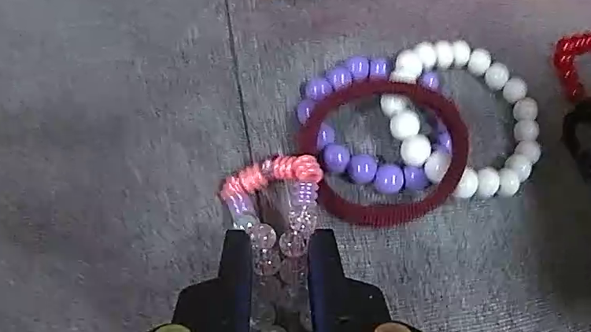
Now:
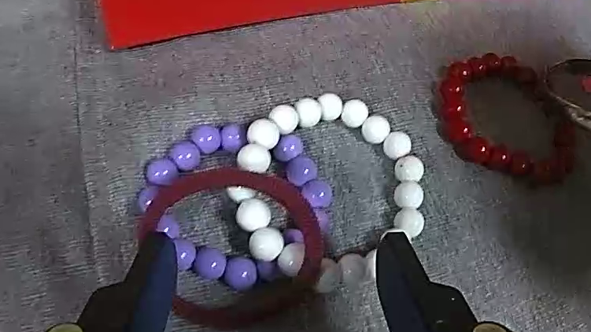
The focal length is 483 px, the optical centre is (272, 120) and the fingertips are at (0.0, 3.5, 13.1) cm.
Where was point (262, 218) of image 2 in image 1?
[413, 126]
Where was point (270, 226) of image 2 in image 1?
[420, 134]
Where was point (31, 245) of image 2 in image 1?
[183, 144]
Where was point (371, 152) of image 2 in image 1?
[492, 97]
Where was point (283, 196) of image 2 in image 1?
[437, 104]
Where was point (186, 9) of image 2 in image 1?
out of view
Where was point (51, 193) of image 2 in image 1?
[205, 103]
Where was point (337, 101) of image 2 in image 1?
[467, 49]
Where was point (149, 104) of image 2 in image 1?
[302, 38]
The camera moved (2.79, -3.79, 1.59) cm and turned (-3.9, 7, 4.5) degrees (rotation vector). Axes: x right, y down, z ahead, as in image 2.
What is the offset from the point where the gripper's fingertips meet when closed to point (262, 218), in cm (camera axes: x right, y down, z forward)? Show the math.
Same point in image 1: (413, 126)
Lens distortion: small
Without the rotation = (413, 126) rotated by (3.9, -7, -4.5) degrees = (350, 85)
Shift in y = 85 - 218 = -133 px
Pixels from centre = 85 - 120 = -35 px
Depth = (focal length * move down - pixels from centre * move ahead) / shift = (483 * (-3.79) - (-35) * 1.59) / (-133) = (-1830.57 - (-55.65)) / (-133) = -1774.92 / (-133) = 13.3 cm
Right of the camera = (x - centre x) * depth / focal length = (262 - 272) * 13.3 / 483 = -0.3 cm
Down from the camera = (y - centre y) * depth / focal length = (218 - 120) * 13.3 / 483 = 2.7 cm
Offset = (right, down, depth) - fingertips = (-0.3, 2.7, 13.3) - (0.0, 3.5, 13.1) = (-0.3, -0.8, 0.2) cm
Between the fingers? yes
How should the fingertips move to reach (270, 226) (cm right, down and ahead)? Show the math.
Same point in image 1: (420, 134)
Lens distortion: small
Without the rotation = (420, 134) rotated by (3.9, -7, -4.5) degrees = (357, 92)
Shift in y = 92 - 226 = -134 px
Pixels from centre = 92 - 120 = -28 px
Depth = (focal length * move down - pixels from centre * move ahead) / shift = (483 * (-3.79) - (-28) * 1.59) / (-134) = (-1830.57 - (-44.52)) / (-134) = -1786.05 / (-134) = 13.3 cm
Right of the camera = (x - centre x) * depth / focal length = (270 - 272) * 13.3 / 483 = -0.1 cm
Down from the camera = (y - centre y) * depth / focal length = (226 - 120) * 13.3 / 483 = 2.9 cm
Offset = (right, down, depth) - fingertips = (-0.1, 2.9, 13.3) - (0.0, 3.5, 13.1) = (-0.1, -0.6, 0.2) cm
Between the fingers? yes
